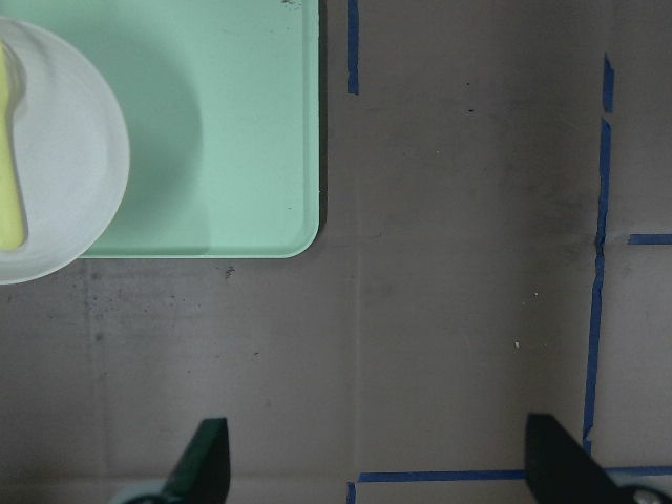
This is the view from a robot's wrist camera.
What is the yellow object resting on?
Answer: The yellow object is resting on a round white dish.
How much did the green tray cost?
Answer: The photo can't tell me what the green tray cost.
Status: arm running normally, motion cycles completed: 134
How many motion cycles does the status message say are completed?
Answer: The status message says 134 motion cycles are completed.
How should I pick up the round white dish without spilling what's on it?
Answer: Hold it by the rim, keep it level and lift it slowly so that what's on it doesn't slide off.
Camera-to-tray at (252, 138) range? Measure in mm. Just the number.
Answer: 441
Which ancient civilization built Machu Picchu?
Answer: The Inca
